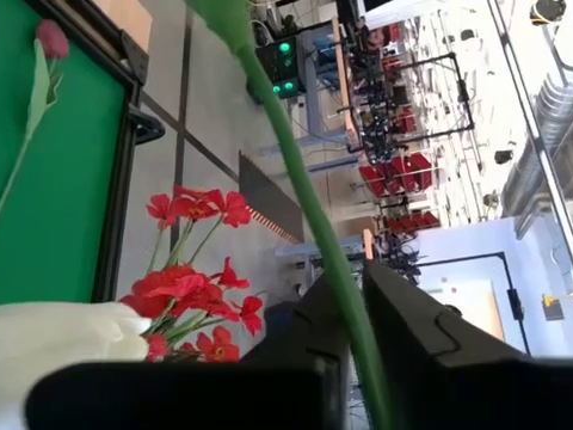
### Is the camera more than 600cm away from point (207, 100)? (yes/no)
No.

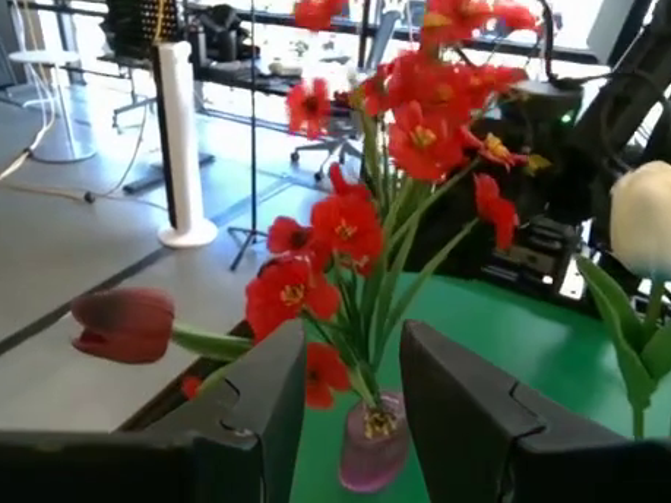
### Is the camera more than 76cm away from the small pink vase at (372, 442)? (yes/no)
No.

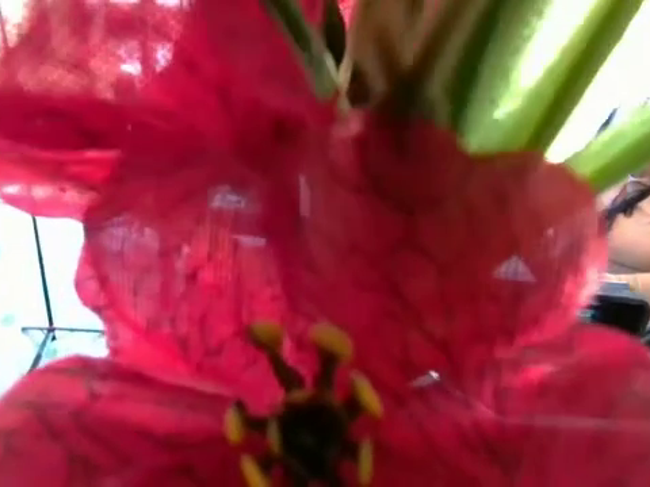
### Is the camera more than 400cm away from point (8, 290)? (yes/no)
No.

